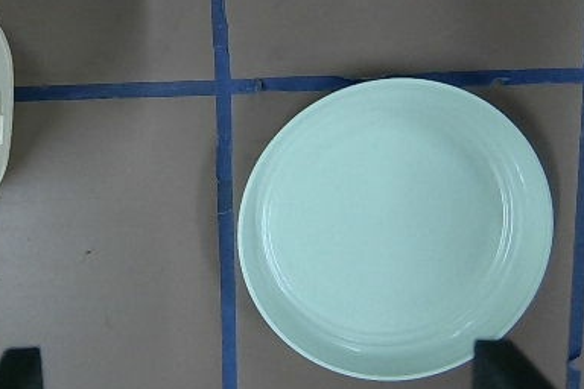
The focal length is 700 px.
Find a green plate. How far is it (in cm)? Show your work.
Pixel: (396, 221)
Edges: (239, 229), (551, 229)
Size in the image = 551 - 239 = 312 px
Real size ~ 20.1 cm
Distance = focal length * real size / size in the image = 700 * 20.1 / 312 = 45.1 cm
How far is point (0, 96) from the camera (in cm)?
40.3
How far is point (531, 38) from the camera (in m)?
0.452
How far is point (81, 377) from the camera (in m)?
0.491
